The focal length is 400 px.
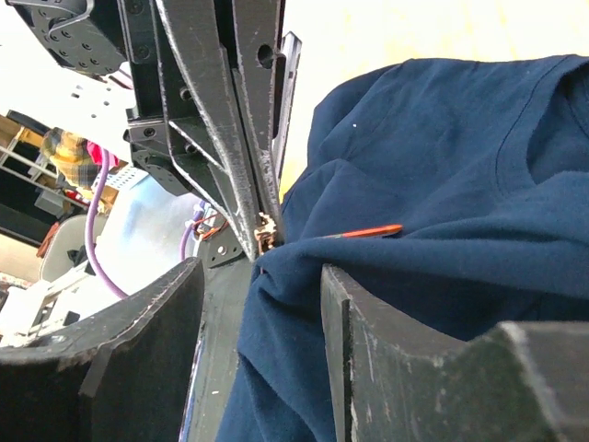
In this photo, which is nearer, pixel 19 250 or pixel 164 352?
pixel 164 352

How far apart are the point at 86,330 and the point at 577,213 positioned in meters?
0.192

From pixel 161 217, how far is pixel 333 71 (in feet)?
1.235

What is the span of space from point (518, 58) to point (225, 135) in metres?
0.256

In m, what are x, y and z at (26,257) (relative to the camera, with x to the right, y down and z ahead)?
(-2.594, 0.351, 3.674)

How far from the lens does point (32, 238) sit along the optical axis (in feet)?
11.958

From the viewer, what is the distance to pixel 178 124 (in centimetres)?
18.4

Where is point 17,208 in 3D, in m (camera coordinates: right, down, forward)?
(-2.794, -0.126, 3.831)

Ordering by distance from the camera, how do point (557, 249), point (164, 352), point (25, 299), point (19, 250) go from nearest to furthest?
point (164, 352)
point (557, 249)
point (25, 299)
point (19, 250)

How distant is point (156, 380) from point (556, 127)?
0.259 meters

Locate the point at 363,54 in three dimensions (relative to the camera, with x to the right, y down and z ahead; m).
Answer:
(0.078, -0.191, 0.455)

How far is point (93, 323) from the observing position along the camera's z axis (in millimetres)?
83

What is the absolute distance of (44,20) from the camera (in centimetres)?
24.3

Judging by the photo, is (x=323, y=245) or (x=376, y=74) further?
(x=376, y=74)

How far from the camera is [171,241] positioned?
0.591m

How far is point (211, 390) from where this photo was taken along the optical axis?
1.213ft

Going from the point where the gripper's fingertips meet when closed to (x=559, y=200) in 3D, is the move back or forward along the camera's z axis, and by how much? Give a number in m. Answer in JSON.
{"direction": "forward", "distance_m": 0.035}

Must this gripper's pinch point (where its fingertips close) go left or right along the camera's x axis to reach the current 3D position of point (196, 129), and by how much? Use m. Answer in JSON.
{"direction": "left", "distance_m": 0.034}

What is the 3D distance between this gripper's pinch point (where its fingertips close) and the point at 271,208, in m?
0.025

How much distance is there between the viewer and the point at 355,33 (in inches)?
19.45

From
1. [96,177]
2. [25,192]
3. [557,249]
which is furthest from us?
[25,192]

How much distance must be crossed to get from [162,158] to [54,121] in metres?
0.116

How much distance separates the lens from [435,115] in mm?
313

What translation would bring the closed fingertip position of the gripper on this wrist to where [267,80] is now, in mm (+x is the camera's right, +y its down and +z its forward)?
(2, -75, 12)

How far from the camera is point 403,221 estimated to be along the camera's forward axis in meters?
0.272

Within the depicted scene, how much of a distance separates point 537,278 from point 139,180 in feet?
2.710

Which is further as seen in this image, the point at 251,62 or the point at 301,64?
the point at 301,64
